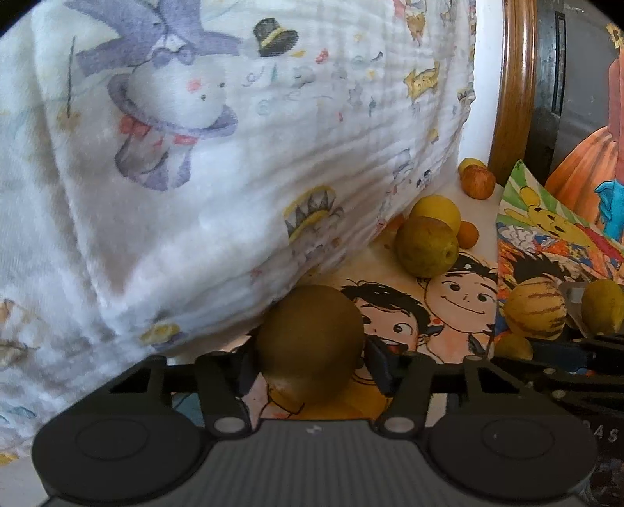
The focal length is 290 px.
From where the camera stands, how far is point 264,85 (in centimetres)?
7.7

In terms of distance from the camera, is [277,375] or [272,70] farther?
[277,375]

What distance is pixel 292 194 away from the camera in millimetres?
109

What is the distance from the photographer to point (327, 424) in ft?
0.197

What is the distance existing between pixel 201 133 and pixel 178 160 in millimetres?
10

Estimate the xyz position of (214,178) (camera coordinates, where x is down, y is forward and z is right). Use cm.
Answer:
(-2.7, 7.9, -3.0)

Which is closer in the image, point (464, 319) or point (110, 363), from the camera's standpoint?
point (110, 363)

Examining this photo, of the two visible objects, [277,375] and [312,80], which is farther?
[277,375]

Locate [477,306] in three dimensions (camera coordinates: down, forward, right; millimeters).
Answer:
(30, 216, 137)

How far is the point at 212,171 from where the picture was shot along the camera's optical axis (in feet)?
0.256

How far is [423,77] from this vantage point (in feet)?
0.529

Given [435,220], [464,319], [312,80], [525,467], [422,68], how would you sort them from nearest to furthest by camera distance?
[525,467]
[312,80]
[422,68]
[464,319]
[435,220]

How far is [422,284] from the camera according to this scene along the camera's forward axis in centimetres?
23.8

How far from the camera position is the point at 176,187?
71 mm

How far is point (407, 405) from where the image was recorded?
2.62 inches

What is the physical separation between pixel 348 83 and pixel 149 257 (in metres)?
0.105

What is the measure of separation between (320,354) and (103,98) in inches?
4.56

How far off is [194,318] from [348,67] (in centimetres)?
11.9

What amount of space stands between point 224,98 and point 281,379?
0.357ft

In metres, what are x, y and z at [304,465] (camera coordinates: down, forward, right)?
(0.038, 0.047, -0.002)

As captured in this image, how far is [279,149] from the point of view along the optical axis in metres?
0.094

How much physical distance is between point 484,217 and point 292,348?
0.392 m

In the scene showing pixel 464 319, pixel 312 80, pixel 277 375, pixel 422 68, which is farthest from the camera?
pixel 464 319
